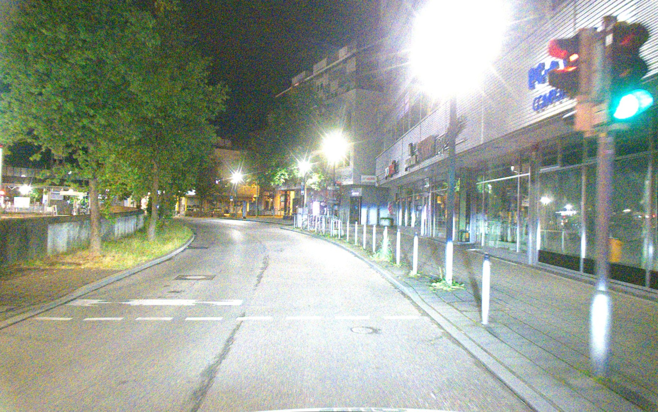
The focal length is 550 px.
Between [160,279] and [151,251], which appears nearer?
[160,279]

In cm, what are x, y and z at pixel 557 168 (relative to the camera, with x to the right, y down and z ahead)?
(555, -81, 1374)

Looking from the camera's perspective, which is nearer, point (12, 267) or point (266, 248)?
point (12, 267)

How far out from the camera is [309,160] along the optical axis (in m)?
46.7

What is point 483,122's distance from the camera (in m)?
15.0

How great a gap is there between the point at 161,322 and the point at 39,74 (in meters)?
8.08

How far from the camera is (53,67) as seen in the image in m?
12.8

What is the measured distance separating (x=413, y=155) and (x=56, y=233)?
48.7 ft

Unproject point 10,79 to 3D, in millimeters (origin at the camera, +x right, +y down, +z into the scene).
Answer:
(-7145, -2576, 12198)

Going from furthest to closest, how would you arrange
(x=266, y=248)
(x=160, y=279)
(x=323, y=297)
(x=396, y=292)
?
(x=266, y=248) > (x=160, y=279) > (x=396, y=292) > (x=323, y=297)

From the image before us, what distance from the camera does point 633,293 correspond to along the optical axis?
32.9 ft

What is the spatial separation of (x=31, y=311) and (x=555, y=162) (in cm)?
1259

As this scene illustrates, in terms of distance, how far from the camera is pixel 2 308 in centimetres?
826

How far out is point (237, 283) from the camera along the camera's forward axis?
37.4 feet

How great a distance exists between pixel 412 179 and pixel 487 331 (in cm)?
2393

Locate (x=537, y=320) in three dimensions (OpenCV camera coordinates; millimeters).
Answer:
(2726, 1499, 7431)

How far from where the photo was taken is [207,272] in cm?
1314

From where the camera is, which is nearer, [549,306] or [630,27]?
[630,27]

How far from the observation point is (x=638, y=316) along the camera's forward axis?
7.80 m

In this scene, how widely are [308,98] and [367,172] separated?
8136mm

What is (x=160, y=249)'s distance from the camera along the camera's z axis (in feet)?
60.5

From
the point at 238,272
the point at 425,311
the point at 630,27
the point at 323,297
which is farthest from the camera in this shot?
the point at 238,272

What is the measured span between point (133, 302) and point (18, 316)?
5.74ft
